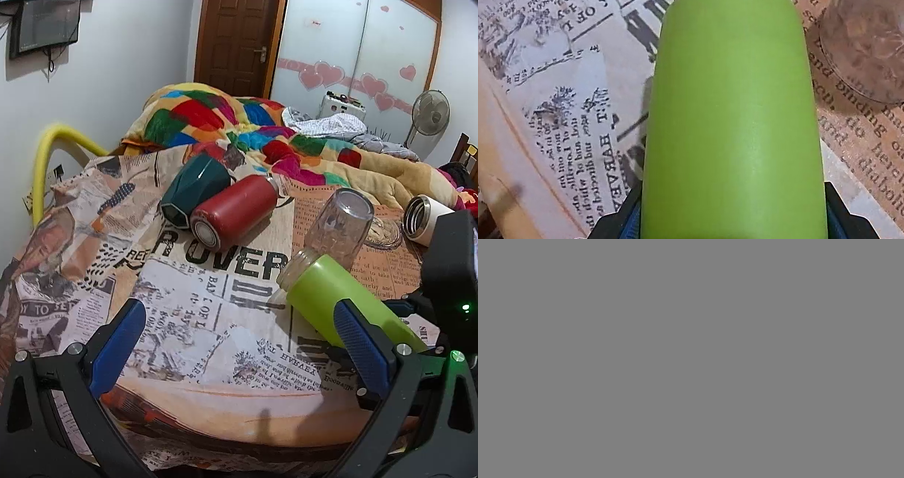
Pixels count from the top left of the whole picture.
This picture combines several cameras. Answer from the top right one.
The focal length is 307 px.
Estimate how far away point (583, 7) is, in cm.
17.8
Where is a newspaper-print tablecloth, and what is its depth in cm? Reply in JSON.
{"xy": [551, 23], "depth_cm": 17.4}
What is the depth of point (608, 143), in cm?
14.2
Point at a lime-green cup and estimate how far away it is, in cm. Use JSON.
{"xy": [734, 162], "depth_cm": 8.5}
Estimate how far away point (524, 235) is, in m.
0.123
